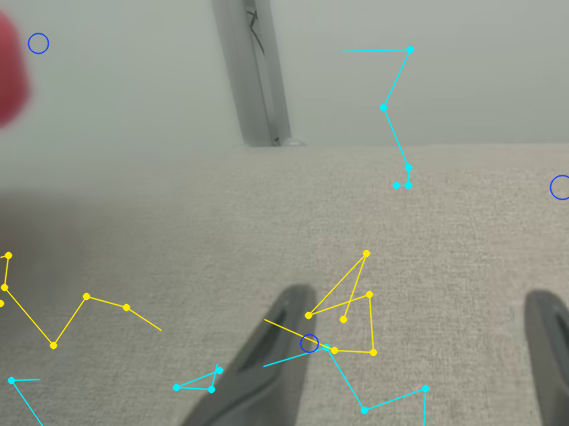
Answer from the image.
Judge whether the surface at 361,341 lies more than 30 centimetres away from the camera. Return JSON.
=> {"result": false}
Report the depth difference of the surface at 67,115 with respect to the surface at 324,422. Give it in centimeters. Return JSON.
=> {"result_cm": 62.5}
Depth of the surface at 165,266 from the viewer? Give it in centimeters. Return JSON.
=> {"result_cm": 29.8}
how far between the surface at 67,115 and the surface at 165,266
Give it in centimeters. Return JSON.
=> {"result_cm": 58.4}
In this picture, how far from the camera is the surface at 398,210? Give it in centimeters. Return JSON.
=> {"result_cm": 31.6}
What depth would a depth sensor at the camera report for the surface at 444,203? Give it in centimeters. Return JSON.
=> {"result_cm": 31.6}
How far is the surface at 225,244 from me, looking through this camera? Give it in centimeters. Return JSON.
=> {"result_cm": 30.9}
